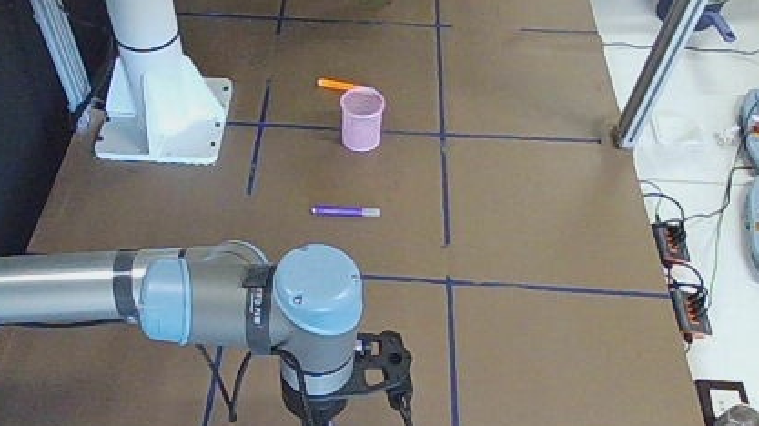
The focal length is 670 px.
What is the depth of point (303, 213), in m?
1.335
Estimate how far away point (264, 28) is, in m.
1.689
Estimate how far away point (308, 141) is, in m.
1.449
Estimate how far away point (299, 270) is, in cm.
56.7
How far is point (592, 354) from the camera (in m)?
1.155
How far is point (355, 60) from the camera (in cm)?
161.7
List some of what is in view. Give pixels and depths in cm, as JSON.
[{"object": "aluminium frame post", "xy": [627, 133], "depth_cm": 141.3}]
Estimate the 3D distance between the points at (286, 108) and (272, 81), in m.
0.094
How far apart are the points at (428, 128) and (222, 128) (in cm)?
45.0
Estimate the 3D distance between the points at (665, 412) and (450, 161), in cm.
64.1
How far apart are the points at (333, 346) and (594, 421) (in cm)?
66.3
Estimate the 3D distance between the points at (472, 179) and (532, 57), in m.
0.456
